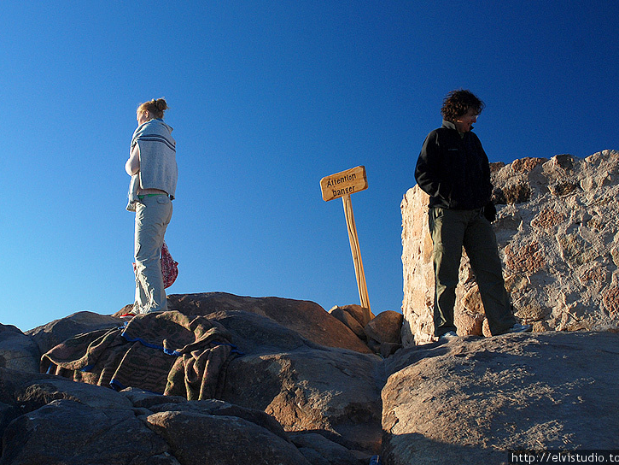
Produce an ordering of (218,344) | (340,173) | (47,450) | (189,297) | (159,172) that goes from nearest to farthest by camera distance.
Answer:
(47,450) → (218,344) → (159,172) → (189,297) → (340,173)

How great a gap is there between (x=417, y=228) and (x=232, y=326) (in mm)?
2085

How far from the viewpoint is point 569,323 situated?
3.68m

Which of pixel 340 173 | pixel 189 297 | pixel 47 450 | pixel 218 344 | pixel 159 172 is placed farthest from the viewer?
pixel 340 173

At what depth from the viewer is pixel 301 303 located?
6.03m

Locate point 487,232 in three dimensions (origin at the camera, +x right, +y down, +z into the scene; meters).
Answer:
(1.22, 0.00, 3.79)

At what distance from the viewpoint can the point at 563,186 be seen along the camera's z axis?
4115 mm

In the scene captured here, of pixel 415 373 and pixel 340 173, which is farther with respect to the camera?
pixel 340 173

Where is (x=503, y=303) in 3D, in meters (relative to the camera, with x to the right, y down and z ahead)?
(1.30, 0.47, 3.70)

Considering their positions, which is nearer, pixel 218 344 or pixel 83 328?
pixel 218 344

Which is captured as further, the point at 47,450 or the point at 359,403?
the point at 359,403

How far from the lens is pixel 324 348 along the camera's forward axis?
3.91m

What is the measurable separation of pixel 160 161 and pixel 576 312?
135 inches

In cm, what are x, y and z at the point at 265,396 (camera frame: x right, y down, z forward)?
(-25, 94, 320)

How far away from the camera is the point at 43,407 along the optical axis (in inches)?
77.8

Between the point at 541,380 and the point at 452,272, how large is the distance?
50.9 inches

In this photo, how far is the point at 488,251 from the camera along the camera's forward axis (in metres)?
3.75

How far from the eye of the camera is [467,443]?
1.97 m

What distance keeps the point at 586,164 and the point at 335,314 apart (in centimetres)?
333

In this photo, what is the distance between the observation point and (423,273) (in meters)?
4.94

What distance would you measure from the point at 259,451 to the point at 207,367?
152 centimetres

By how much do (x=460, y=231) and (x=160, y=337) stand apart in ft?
7.05

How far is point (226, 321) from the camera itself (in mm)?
4111
